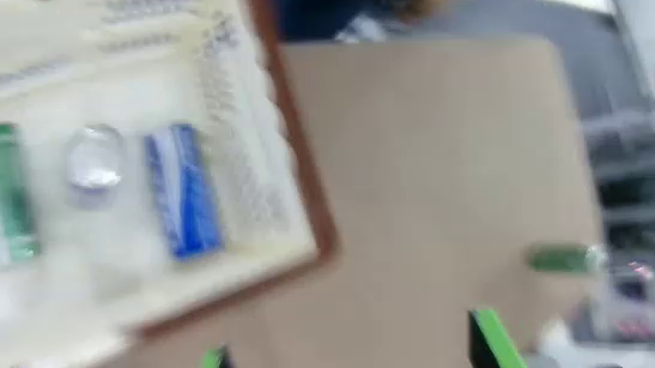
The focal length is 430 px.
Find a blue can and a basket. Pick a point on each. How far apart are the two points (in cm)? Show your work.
Blue can: pixel (185, 200), depth ≈ 39.7 cm
Basket: pixel (139, 42), depth ≈ 37.8 cm
Difference in the image plane ≈ 16.1 cm
Depth difference = 39.7 − 37.8 = 1.9 cm
Distance = √(difference in the image plane² + depth difference²) = √(16.1² + 1.9²) = 16.2 cm
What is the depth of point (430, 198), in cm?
63.8
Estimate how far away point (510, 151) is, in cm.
76.8
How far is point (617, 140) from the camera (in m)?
2.808
